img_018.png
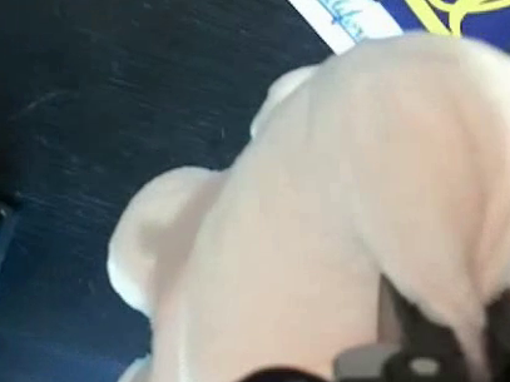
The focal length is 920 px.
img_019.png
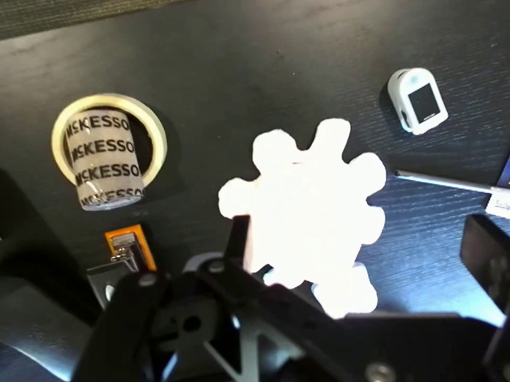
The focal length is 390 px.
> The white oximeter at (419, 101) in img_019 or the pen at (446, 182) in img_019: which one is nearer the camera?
The white oximeter.
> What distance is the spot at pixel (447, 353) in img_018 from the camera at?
13.3 cm.
